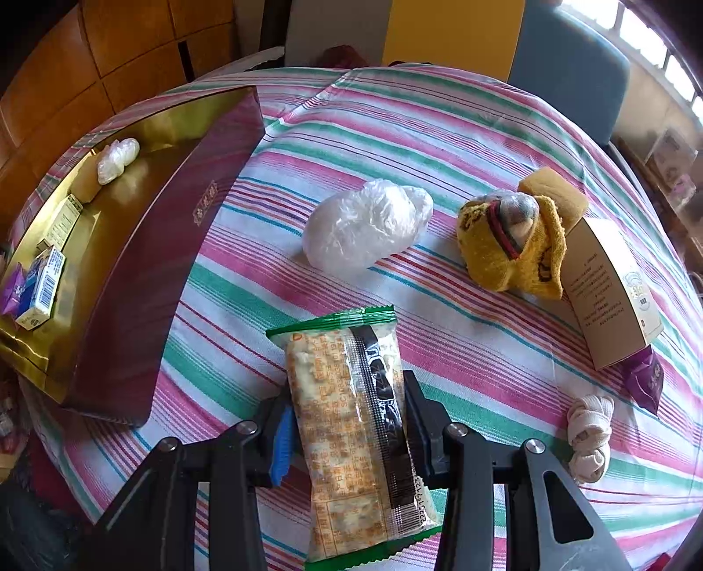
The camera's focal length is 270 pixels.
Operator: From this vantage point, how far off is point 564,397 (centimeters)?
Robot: 12.9 cm.
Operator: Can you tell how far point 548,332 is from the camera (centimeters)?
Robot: 14.8 cm.
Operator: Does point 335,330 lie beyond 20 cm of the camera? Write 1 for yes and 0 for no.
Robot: 0
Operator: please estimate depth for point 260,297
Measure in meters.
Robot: 0.155 m.
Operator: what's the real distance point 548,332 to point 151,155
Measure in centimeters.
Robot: 44.8 cm.
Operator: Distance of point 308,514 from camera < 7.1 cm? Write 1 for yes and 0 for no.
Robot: 0
